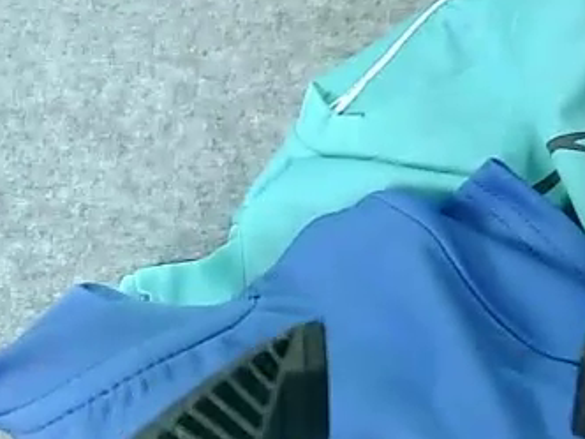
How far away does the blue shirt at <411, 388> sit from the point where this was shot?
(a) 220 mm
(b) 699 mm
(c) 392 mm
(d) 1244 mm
a
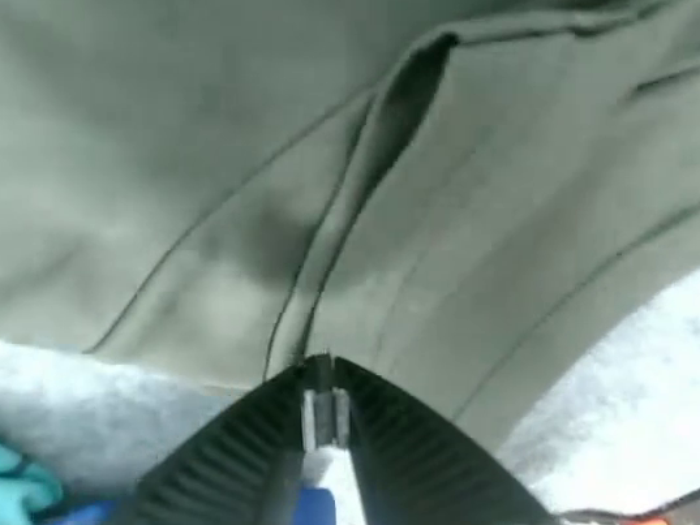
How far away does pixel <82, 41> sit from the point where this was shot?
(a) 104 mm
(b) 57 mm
a
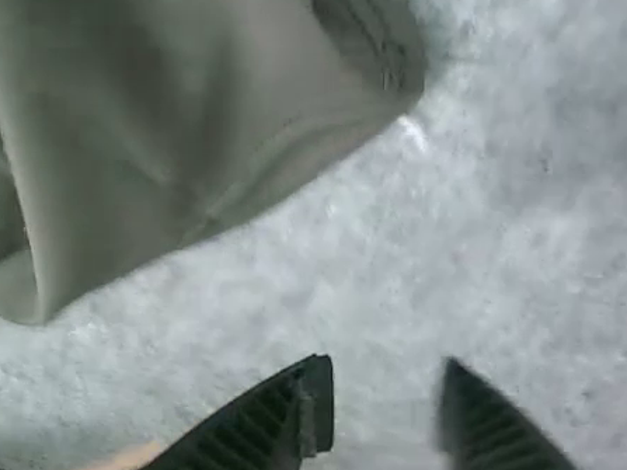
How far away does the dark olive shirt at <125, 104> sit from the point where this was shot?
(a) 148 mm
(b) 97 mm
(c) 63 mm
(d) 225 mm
a
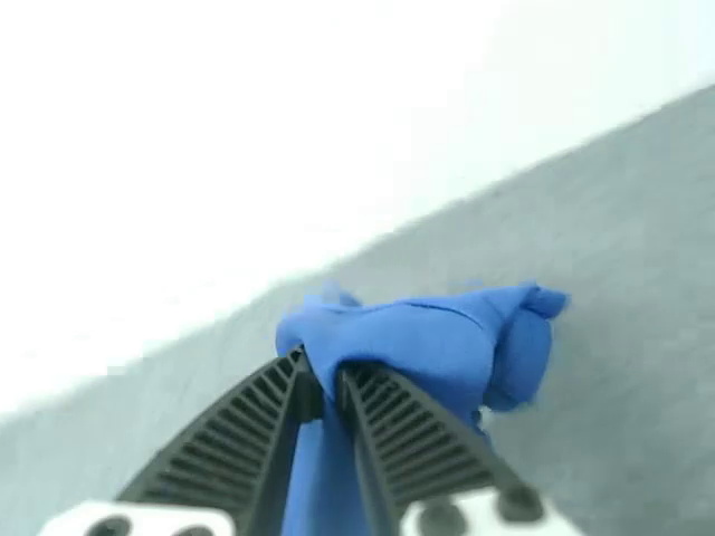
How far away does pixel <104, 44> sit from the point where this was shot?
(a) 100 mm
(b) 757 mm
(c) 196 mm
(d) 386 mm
d
